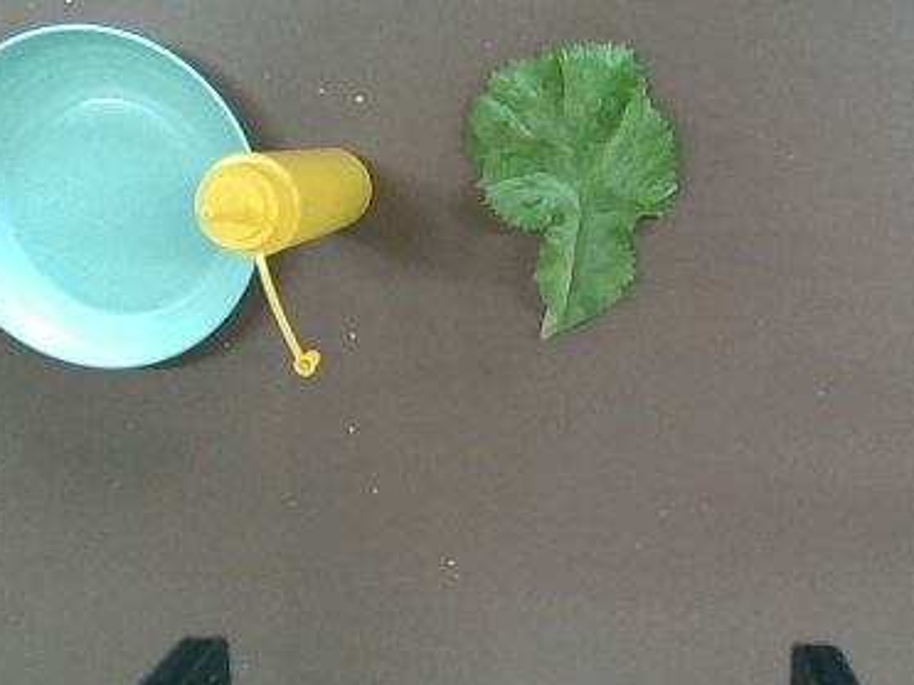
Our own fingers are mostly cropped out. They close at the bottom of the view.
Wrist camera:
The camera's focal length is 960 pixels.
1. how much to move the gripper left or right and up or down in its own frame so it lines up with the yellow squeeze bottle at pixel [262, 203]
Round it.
left by 13cm, then up by 8cm
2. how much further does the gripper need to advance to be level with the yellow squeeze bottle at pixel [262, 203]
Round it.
~27cm
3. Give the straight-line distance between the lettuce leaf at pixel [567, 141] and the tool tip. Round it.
~42cm
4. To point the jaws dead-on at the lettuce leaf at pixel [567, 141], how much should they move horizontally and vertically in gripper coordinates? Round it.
right by 1cm, then up by 12cm
